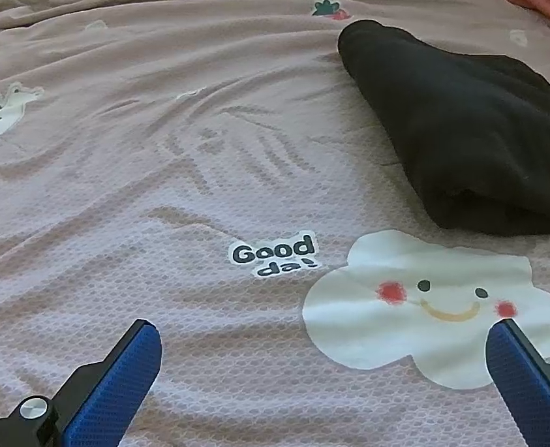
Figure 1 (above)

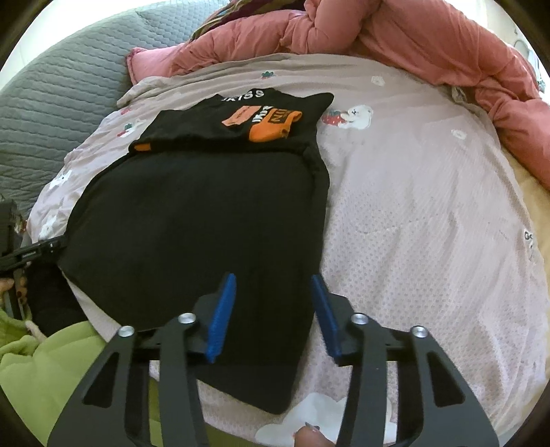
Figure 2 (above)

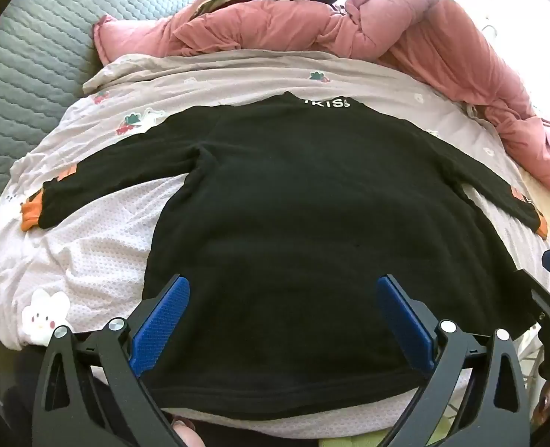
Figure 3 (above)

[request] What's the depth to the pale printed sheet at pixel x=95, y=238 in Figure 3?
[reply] 17.8 cm
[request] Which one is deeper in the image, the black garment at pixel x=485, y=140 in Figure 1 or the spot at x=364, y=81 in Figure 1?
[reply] The spot at x=364, y=81 in Figure 1
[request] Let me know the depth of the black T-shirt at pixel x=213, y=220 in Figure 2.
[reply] 19.1 cm
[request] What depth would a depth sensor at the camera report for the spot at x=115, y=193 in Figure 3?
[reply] 22.2 cm
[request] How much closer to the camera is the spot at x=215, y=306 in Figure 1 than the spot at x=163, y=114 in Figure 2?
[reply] 19.5 cm
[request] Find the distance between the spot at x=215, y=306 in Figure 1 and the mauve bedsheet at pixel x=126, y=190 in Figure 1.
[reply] 11.4 cm
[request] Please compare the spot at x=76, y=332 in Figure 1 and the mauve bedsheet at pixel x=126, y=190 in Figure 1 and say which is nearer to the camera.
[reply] The spot at x=76, y=332 in Figure 1
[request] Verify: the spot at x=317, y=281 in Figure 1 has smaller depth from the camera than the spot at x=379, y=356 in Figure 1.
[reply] No
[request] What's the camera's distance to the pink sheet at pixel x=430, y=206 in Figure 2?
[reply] 17.0 cm
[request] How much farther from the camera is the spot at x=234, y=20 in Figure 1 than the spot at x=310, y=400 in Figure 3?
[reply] 30.0 cm
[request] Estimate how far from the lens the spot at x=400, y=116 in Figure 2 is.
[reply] 27.8 cm
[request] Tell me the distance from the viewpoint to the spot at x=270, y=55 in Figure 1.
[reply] 38.8 cm
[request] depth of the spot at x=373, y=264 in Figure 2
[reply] 14.9 cm
